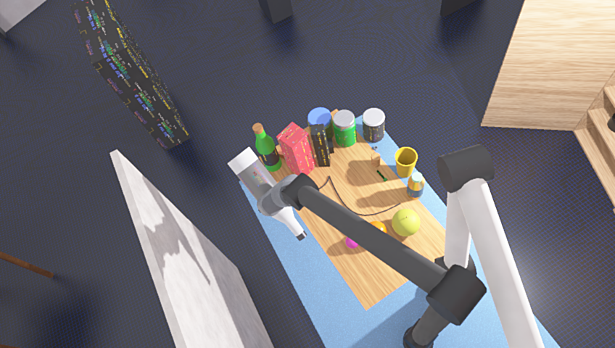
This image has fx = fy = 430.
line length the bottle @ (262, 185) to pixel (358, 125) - 0.5 m.
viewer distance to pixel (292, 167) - 1.4 m.
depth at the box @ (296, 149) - 1.3 m.
